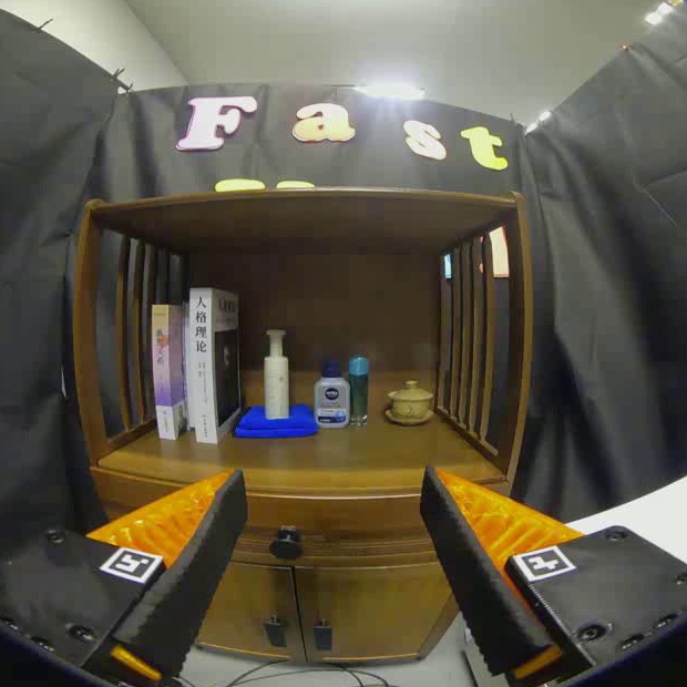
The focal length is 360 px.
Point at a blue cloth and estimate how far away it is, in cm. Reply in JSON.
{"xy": [255, 426], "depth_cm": 55.9}
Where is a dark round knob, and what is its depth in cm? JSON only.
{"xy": [284, 545], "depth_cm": 33.8}
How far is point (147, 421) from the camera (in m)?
0.54
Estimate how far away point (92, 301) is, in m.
0.41
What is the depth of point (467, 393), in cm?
55.8
